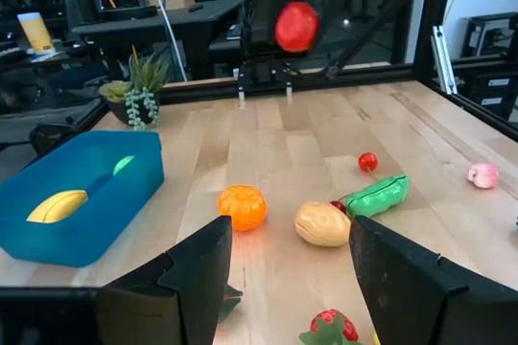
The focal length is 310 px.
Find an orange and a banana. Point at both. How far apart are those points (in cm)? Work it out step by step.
Orange: at (241, 202), depth ≈ 31.8 cm
Banana: at (62, 204), depth ≈ 34.1 cm
Difference in the image plane ≈ 19.9 cm
Depth difference = 34.1 - 31.8 = 2.3 cm
Straight-line distance = √(difference in the image plane² + depth difference²) = √(19.9² + 2.3²) = 20.0 cm
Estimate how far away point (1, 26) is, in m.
2.81
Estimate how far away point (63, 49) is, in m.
1.90
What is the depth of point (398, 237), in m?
0.09
